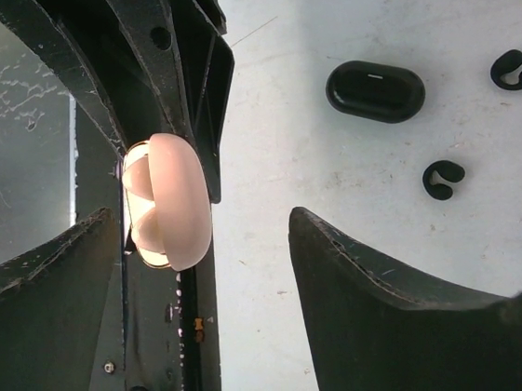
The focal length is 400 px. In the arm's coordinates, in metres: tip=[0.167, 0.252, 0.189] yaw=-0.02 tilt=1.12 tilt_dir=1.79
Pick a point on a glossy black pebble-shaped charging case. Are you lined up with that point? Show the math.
Glossy black pebble-shaped charging case: pixel (375, 92)
Spot straight below the gripper: (309, 228)
Gap right in the image ≈ 0.056 m
Gap up in the image ≈ 0.092 m
Image right, in the arm's axes = (cos(yaw), sin(yaw)) = (cos(-0.02), sin(-0.02)) = (1.000, -0.020)
Image up, in the arm's axes = (-sin(yaw), cos(yaw)) = (0.020, 1.000)
Move = gap right · image right + gap up · image up = 0.056 · (1.000, -0.020) + 0.092 · (0.020, 1.000) = (0.058, 0.091) m
Goal = tip + move = (0.167, 0.252) + (0.058, 0.091) = (0.225, 0.343) m
Length of the move = √(0.058² + 0.091²) = 0.108 m
Lined up (within 0.02 m)? 0.108 ≥ 0.02, so no
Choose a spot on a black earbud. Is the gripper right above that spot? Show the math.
Black earbud: pixel (447, 168)
Spot straight below the gripper: (309, 228)
Gap right in the image ≈ 0.095 m
Gap up in the image ≈ 0.038 m
Image right, in the arm's axes = (cos(yaw), sin(yaw)) = (cos(-0.02), sin(-0.02)) = (1.000, -0.020)
Image up, in the arm's axes = (-sin(yaw), cos(yaw)) = (0.020, 1.000)
Move = gap right · image right + gap up · image up = 0.095 · (1.000, -0.020) + 0.038 · (0.020, 1.000) = (0.096, 0.036) m
Goal = tip + move = (0.167, 0.252) + (0.096, 0.036) = (0.263, 0.288) m
Length of the move = √(0.096² + 0.036²) = 0.103 m
Lined up (within 0.02 m)? 0.103 ≥ 0.02, so no
